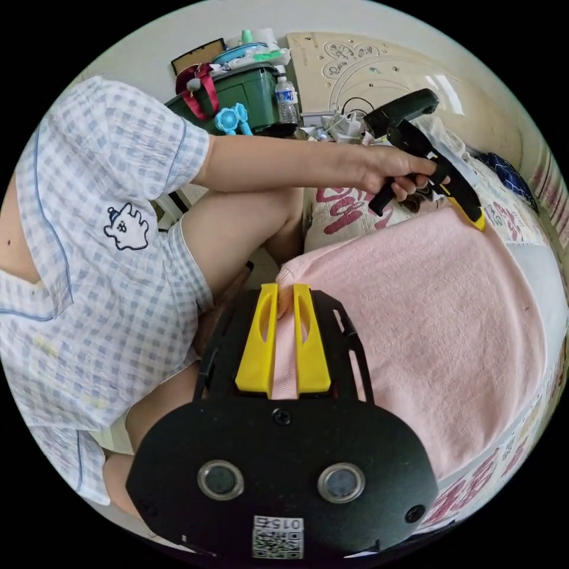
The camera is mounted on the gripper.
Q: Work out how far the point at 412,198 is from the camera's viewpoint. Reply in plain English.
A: From where the picture was taken, the point at 412,198 is about 36.8 centimeters away.
